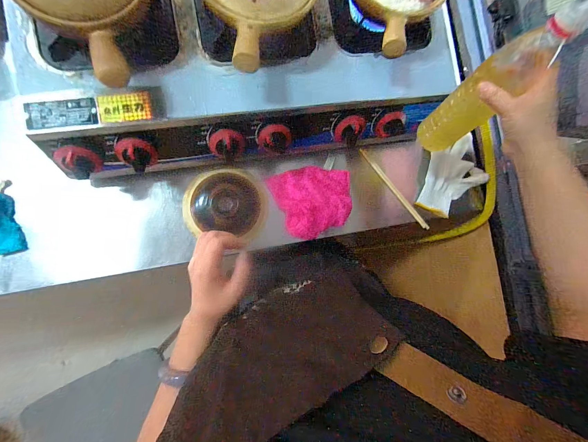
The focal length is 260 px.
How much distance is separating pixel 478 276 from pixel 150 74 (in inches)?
32.17

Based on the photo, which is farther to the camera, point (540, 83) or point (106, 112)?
point (106, 112)

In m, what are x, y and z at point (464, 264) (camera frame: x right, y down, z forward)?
(0.451, 0.115, 0.700)

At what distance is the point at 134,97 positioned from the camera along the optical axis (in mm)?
391

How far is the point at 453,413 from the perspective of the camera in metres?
0.16

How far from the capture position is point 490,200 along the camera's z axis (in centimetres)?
60.6

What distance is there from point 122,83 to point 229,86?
0.14 meters

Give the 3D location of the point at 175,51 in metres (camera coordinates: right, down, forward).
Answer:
(-0.181, -0.258, 0.405)

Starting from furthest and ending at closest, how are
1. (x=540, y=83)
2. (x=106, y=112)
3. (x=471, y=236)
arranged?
(x=471, y=236), (x=106, y=112), (x=540, y=83)

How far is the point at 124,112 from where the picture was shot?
1.265ft

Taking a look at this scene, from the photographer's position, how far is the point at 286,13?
35.7 centimetres

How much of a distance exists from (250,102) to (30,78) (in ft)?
0.98

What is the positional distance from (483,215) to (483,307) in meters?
0.23

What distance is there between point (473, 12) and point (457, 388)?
0.83 meters

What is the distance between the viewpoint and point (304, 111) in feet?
1.48

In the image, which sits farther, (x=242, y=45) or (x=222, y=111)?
(x=222, y=111)

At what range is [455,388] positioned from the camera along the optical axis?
0.17 metres

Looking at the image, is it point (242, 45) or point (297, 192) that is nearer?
point (242, 45)

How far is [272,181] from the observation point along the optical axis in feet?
1.73

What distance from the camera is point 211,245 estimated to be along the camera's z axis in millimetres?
333

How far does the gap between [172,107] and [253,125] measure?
123mm

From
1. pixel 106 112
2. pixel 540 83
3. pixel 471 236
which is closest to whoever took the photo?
pixel 540 83

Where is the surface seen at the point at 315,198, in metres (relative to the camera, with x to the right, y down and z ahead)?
(0.042, -0.045, 0.528)
